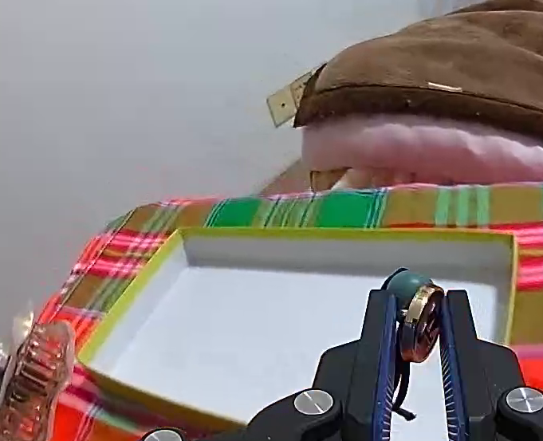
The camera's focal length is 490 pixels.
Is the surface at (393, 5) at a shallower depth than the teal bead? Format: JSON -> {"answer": false}
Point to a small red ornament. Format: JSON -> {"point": null}
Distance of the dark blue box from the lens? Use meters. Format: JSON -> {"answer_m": null}
